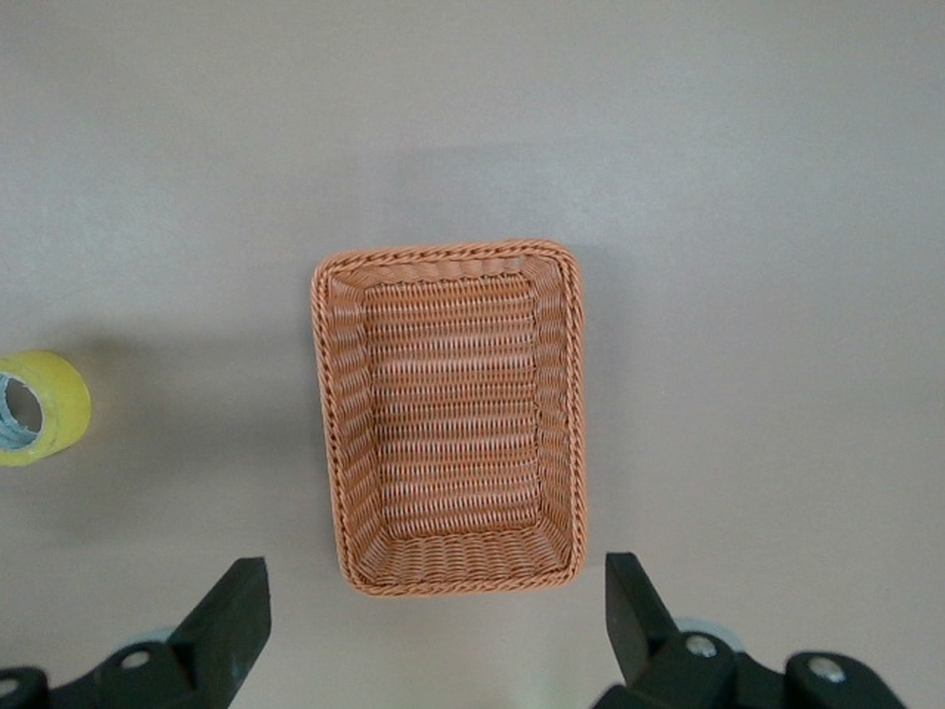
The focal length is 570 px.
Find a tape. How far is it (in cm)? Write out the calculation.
Position in the image: (61, 421)
Edges: (46, 350), (46, 457)
Span in the image = 457 − 350 = 107 px
True span ≈ 10.6 cm
Depth = focal length × true span ÷ span in the image = 570 × 10.6 ÷ 107 = 56.5 cm
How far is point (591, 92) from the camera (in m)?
0.540
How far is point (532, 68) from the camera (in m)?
0.537
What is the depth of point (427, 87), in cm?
54.1
